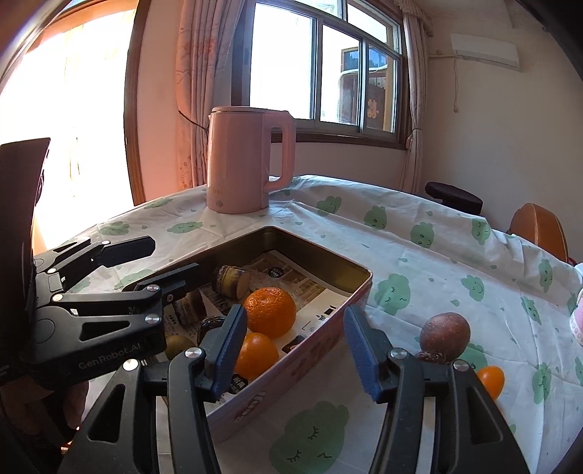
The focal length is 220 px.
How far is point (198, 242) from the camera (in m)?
0.329
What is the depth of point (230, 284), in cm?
20.7
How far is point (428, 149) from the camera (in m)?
1.922
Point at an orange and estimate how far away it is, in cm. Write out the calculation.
Location: (270, 308)
Edges: (265, 287), (276, 338)
Size in the image = √((276 - 265)² + (338 - 287)²) = 52 px
Actual size ≈ 4.4 cm
Depth = focal length · actual size / size in the image = 220 · 4.4 / 52 = 18.6 cm
